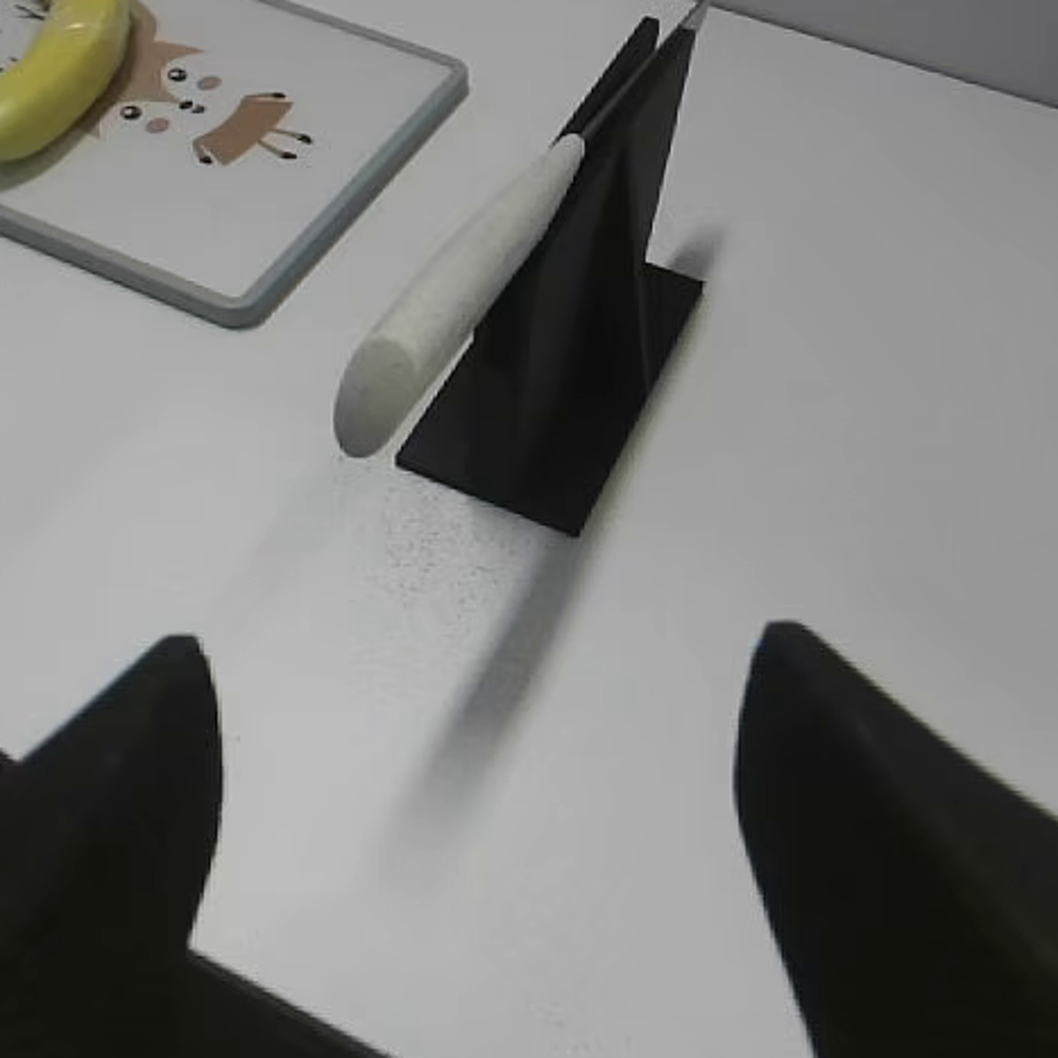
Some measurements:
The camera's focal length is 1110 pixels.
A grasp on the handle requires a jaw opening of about 0.7 inches.
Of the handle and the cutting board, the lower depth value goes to the handle.
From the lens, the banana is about 19.9 inches away.
